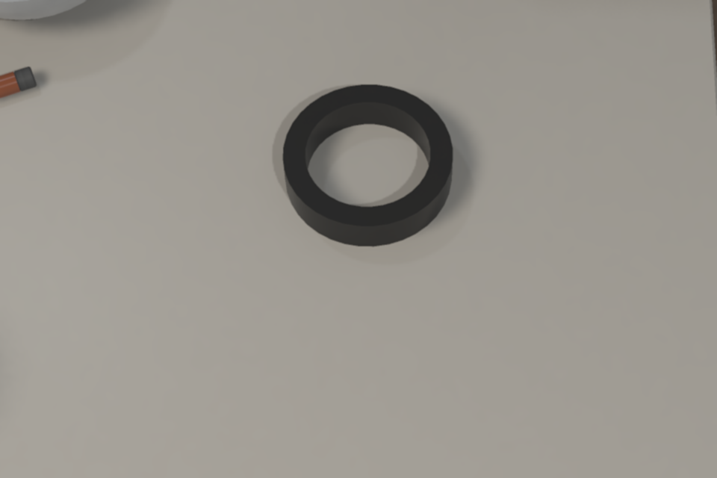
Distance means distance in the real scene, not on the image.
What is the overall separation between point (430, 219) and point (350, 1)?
0.180 meters

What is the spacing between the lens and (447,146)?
88.8 cm

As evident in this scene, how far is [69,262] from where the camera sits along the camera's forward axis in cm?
88.1

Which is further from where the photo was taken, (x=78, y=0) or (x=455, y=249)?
(x=78, y=0)

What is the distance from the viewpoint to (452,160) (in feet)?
2.898

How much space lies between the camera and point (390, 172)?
2.981 ft

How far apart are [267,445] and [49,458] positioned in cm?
12.2

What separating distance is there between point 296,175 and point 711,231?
252mm

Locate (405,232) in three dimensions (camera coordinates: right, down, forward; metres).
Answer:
(0.028, -0.004, 0.878)

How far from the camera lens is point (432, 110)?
90.2 cm

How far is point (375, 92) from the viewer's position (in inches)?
35.83

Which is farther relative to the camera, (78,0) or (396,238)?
(78,0)

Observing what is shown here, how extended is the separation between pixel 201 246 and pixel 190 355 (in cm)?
7.3

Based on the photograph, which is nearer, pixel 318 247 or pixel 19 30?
pixel 318 247

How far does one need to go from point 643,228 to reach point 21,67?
41.3cm

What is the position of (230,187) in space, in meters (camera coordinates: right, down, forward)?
(-0.079, -0.032, 0.906)

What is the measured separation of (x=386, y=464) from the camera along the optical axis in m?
0.811

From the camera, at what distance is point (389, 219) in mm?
863

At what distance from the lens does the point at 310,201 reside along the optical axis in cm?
87.1

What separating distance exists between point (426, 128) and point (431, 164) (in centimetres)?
2.6

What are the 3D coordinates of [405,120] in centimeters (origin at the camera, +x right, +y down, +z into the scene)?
(2.9, -7.4, 91.0)
